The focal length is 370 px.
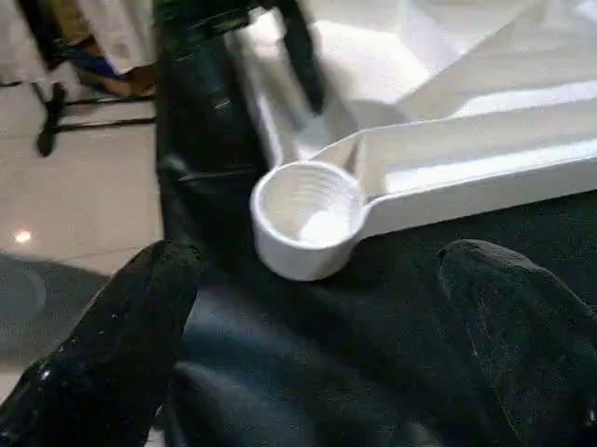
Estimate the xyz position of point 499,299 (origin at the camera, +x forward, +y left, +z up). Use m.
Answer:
(0.074, -0.041, -0.015)

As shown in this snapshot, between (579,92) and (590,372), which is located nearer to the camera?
(590,372)

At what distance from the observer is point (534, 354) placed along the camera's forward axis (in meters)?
0.07

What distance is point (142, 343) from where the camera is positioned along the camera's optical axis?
2.62 inches

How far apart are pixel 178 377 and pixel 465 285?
13.6 centimetres

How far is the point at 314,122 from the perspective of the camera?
0.28 meters

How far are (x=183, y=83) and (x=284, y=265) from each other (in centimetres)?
20.4

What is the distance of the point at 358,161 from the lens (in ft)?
0.74

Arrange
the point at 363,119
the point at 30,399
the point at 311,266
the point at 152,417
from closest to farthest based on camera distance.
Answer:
the point at 30,399, the point at 152,417, the point at 311,266, the point at 363,119

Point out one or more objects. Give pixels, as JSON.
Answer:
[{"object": "socket", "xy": [304, 215]}]

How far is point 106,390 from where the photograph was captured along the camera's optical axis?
0.06m

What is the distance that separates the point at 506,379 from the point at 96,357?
7.6 cm

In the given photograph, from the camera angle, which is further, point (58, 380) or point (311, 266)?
point (311, 266)

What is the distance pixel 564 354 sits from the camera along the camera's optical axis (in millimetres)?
60

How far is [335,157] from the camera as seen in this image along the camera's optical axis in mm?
216

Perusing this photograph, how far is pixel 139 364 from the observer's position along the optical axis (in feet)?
0.21

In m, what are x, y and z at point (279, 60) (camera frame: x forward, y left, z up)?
(0.327, 0.016, 0.150)
